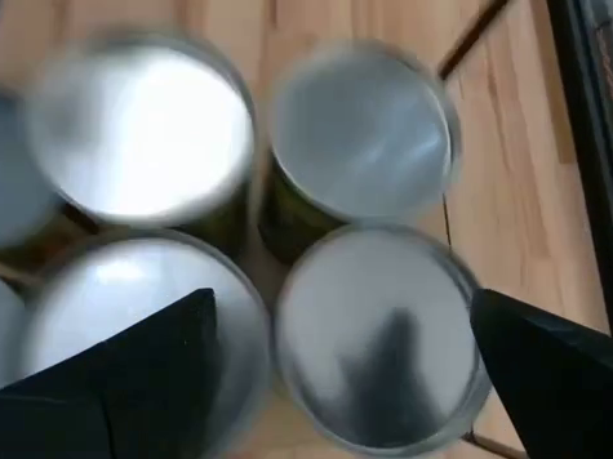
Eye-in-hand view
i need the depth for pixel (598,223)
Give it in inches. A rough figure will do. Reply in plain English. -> About 12 inches.
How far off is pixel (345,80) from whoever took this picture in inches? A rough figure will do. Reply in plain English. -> Approximately 6 inches.
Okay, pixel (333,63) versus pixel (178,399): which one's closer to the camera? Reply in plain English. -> Pixel (178,399) is closest.
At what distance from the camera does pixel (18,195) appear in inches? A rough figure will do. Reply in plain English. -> Estimated at 6 inches.
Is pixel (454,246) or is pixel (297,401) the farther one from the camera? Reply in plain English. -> Pixel (454,246) is more distant.
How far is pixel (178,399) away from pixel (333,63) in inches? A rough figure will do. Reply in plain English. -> It's about 5 inches.
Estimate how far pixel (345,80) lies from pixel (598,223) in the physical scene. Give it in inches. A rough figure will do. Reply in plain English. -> Close to 10 inches.
